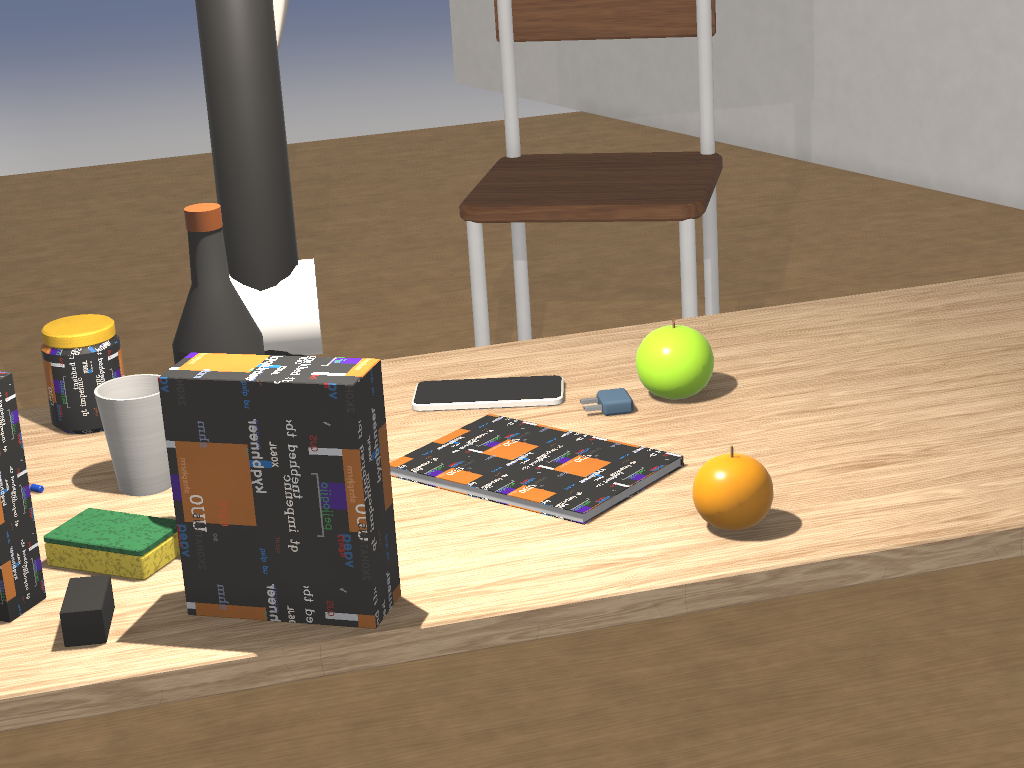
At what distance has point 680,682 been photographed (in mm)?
2707

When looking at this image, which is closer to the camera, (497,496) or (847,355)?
(497,496)

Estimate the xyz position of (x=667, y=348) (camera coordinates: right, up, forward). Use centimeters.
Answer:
(15.5, 3.5, 194.3)

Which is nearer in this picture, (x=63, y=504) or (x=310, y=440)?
(x=310, y=440)

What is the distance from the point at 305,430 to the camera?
1.483 metres

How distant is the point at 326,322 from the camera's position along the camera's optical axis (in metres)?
4.411

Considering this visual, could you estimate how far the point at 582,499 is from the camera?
1720mm

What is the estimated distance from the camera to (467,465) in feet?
5.949

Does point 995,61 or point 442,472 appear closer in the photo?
point 442,472

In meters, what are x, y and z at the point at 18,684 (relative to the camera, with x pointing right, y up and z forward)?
(-0.373, -0.227, 1.474)

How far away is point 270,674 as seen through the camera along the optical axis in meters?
1.507

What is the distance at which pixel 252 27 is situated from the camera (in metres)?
1.786

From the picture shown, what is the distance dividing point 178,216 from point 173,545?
152.56 inches

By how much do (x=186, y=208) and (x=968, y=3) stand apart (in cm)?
373.6

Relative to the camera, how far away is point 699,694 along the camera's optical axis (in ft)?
8.764

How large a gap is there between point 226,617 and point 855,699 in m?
1.297

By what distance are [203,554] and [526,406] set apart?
52.1 cm
